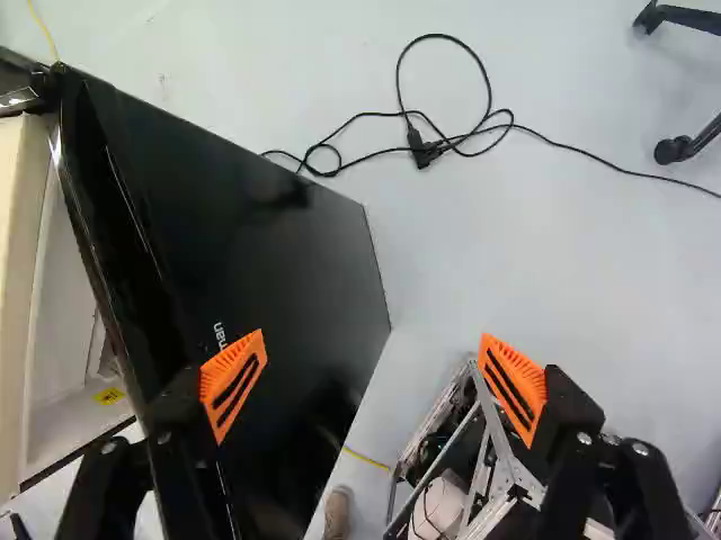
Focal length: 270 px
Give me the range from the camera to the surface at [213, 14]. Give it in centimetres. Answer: I'd estimate 96.3 centimetres.
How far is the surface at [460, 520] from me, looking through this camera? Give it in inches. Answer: 21.6 inches from the camera.
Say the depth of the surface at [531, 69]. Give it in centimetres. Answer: Roughly 79.3 centimetres.
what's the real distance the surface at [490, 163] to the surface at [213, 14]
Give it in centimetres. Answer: About 114.7 centimetres apart.
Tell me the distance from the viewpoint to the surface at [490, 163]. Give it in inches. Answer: 33.6 inches from the camera.
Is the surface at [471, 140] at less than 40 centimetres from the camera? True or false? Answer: false
